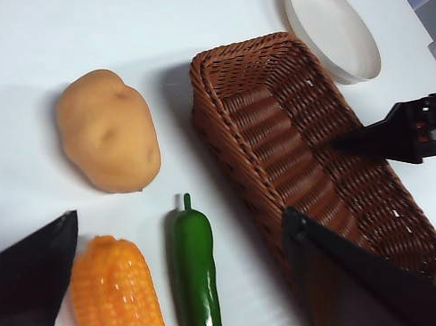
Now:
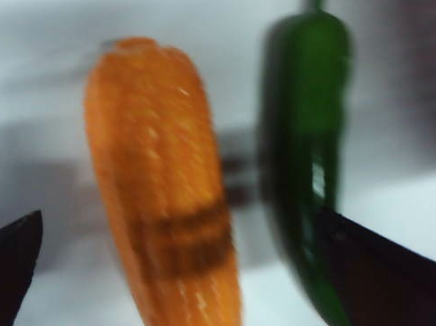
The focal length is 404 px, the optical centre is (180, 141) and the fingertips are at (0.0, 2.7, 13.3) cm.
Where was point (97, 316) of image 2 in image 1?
out of view
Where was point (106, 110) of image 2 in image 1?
[100, 283]
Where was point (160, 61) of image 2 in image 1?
[127, 250]
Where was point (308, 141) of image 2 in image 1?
[199, 282]
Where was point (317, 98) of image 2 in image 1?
[201, 257]
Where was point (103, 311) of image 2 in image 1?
out of view
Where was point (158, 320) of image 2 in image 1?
out of view
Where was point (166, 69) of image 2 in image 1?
[130, 254]
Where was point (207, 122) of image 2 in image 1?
[151, 282]
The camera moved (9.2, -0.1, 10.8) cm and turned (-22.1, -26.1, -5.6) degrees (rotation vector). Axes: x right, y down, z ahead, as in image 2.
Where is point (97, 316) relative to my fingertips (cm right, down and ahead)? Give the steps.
Same point in image 1: out of view, so can't triangulate
Depth by eye ≈ 18.4 cm
Right of the camera = (x − centre x) × depth ÷ focal length = (97 − 180) × 18.4 ÷ 404 = -3.8 cm
Down from the camera = (y − centre y) × depth ÷ focal length = (316 − 141) × 18.4 ÷ 404 = 8.0 cm
Offset = (right, down, depth) − fingertips = (-3.8, 8.0, 18.4) − (0.0, 2.7, 13.3) = (-3.8, 5.3, 5.1) cm
Between the fingers? no
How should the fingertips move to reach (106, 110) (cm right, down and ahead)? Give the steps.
Same point in image 1: (100, 283)
Lens distortion: small
Without the rotation = (100, 283) rotated by (22.1, 26.1, 5.6) degrees = (283, 121)
Disparity in x = 283 − 106 = 177 px
Pixels from centre = 283 − 180 = 103 px
Depth = (focal length × move right − pixels from centre × move ahead) ÷ disparity = (404 × 9.2 − 103 × 10.8) ÷ 177 = (3716.8 − 1112.4) ÷ 177 = 2604.4 ÷ 177 = 14.7 cm
Right of the camera = (x − centre x) × depth ÷ focal length = (106 − 180) × 14.7 ÷ 404 = -2.7 cm
Down from the camera = (y − centre y) × depth ÷ focal length = (110 − 141) × 14.7 ÷ 404 = -1.1 cm
Offset = (right, down, depth) − fingertips = (-2.7, -1.1, 14.7) − (0.0, 2.7, 13.3) = (-2.7, -3.8, 1.4) cm
Between the fingers? no
